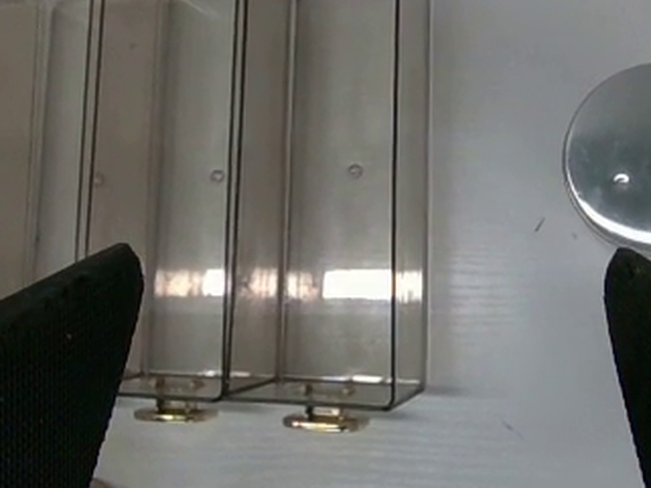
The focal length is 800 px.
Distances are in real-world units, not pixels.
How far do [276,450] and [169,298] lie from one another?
101 mm

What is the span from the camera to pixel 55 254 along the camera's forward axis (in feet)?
1.576

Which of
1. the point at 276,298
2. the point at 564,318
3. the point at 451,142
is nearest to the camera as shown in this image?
the point at 564,318

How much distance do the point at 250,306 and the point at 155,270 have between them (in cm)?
6.2

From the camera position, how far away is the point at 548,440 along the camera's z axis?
37.7 centimetres

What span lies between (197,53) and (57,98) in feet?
0.312

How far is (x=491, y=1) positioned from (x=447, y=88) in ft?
0.168

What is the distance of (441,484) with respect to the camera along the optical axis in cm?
39.4

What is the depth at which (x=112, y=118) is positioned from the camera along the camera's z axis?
1.549 ft

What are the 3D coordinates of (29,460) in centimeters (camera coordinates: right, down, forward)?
(-3.9, 2.9, 11.4)

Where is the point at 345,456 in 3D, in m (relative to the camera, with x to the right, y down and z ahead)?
(0.011, 0.106, 0.412)

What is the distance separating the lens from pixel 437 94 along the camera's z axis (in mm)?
405

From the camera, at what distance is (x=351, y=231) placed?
417 mm

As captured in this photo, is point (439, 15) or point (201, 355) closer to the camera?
point (439, 15)

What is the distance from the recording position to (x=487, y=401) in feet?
1.273

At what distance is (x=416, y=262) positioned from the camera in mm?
404

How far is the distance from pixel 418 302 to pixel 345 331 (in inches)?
1.62

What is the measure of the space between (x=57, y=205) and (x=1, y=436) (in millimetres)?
396

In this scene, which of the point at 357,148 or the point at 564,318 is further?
the point at 357,148

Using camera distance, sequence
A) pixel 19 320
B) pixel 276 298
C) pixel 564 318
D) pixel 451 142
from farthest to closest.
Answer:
pixel 276 298 → pixel 451 142 → pixel 564 318 → pixel 19 320

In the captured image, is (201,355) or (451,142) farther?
(201,355)

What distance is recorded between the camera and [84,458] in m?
0.132

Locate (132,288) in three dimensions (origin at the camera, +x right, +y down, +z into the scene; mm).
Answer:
(-35, 8, 153)
